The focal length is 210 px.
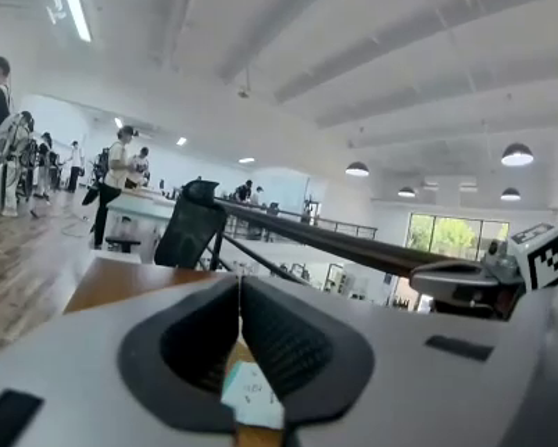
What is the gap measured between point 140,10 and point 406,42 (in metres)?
3.873

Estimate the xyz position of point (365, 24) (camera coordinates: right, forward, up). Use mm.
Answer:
(1367, 2034, 2603)

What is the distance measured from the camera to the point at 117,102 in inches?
104.09

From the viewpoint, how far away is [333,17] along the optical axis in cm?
197.5

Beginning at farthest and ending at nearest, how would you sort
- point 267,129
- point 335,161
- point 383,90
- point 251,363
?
point 335,161, point 267,129, point 383,90, point 251,363

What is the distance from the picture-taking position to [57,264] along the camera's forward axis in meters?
1.420

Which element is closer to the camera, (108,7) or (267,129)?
(108,7)

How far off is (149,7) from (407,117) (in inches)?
204.97

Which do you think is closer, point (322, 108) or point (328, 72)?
point (328, 72)

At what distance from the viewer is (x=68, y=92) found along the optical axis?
6.719 ft

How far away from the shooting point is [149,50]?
7.944ft

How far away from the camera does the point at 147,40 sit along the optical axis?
7.134ft

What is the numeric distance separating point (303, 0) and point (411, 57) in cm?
199.5

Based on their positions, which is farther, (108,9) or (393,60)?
(393,60)

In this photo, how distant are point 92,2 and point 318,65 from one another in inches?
153.00

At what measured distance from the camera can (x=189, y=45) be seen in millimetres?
2475

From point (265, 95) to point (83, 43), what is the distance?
4.052 metres

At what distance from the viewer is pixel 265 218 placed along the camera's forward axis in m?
1.051

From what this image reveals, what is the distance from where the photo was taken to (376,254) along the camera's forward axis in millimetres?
598

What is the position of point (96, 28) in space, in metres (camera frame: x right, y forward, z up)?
(-2.844, 1.569, 3.011)

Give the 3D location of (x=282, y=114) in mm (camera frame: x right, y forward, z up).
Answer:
(157, 4596, 2590)

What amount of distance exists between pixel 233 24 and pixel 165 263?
3.258m

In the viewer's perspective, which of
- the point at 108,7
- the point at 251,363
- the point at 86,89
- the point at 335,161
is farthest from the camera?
the point at 335,161
